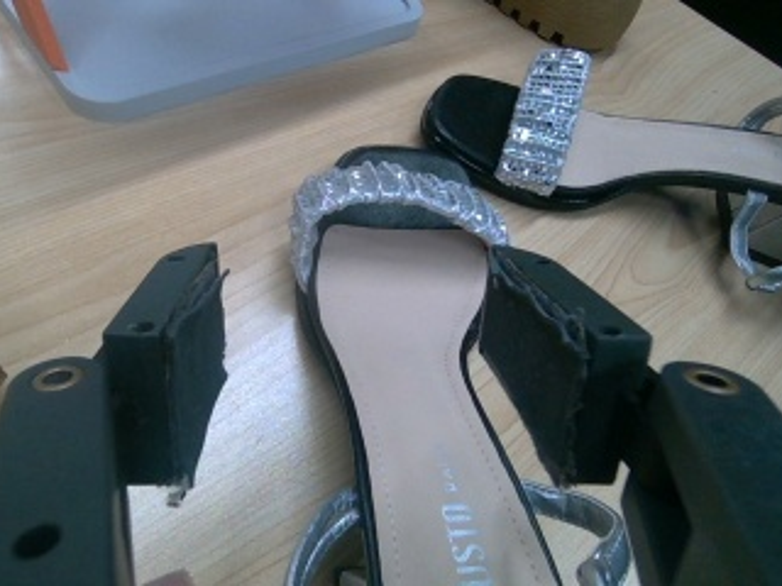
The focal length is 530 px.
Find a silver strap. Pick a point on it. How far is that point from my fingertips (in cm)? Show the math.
Where the fingertips would meet: pixel (343, 269), depth ≈ 10.8 cm
Silver strap: pixel (548, 103), depth ≈ 27.1 cm
Forward = object depth - fingertip depth = 27.1 - 10.8 = 16.3 cm
Right of the fingertips ≈ 11.3 cm
Down from the fingertips ≈ -9.3 cm
Straight-line distance = √(forward² + right² + down²) = √(16.3² + 11.3² + (-9.3)²) = 21.9 cm
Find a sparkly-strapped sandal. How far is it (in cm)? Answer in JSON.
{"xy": [397, 230], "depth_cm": 24.1}
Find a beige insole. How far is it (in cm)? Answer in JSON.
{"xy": [401, 277], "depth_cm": 22.9}
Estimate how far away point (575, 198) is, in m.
0.286
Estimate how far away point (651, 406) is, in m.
0.073
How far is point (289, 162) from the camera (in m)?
0.270
